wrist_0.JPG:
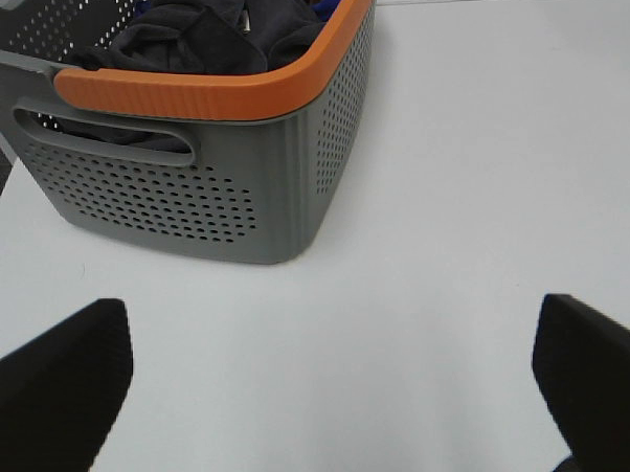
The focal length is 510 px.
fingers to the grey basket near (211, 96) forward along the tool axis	0.170 meters
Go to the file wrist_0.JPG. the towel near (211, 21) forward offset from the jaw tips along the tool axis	0.382 meters
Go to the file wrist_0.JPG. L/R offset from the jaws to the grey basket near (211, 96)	Left by 0.061 meters
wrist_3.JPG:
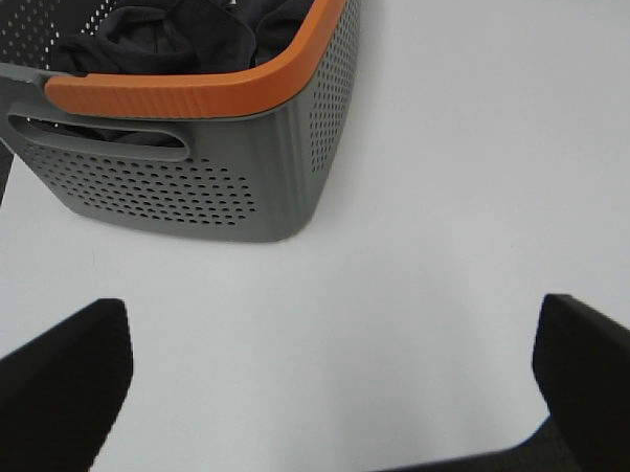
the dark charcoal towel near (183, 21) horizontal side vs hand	Left
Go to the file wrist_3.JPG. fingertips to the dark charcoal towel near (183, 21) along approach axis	0.391 meters
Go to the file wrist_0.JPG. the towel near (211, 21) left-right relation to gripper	Left
